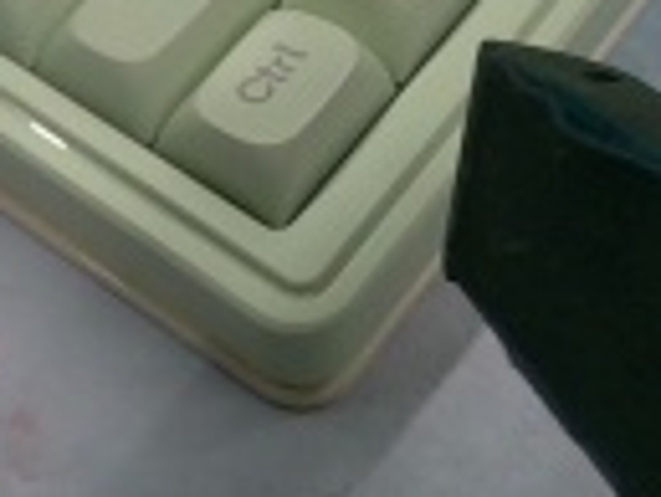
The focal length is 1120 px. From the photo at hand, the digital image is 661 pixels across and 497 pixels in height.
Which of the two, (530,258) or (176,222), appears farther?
(176,222)

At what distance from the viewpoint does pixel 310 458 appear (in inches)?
5.34

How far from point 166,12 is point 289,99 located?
18 millimetres

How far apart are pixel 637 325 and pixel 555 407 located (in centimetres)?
1.4

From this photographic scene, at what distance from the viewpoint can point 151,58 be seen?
12.6cm

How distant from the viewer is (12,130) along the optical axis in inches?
5.12

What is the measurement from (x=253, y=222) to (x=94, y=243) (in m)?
0.024

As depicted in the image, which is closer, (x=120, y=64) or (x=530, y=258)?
(x=530, y=258)

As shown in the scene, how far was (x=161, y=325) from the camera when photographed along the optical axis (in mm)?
143

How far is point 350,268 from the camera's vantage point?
12.5cm

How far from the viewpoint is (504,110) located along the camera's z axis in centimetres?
10.3

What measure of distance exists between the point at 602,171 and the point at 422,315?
5.3 cm

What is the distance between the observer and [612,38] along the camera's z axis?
15.8 centimetres

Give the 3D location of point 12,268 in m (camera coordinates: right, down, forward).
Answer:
(-0.043, 0.003, 0.146)

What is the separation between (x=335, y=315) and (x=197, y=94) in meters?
0.028

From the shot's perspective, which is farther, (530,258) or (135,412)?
(135,412)

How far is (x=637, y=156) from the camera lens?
3.56 inches

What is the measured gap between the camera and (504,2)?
138 mm

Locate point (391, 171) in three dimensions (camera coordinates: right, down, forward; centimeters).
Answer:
(0.6, -0.9, 12.8)

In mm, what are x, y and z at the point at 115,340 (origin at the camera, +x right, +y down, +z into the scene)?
(-28, 12, 142)
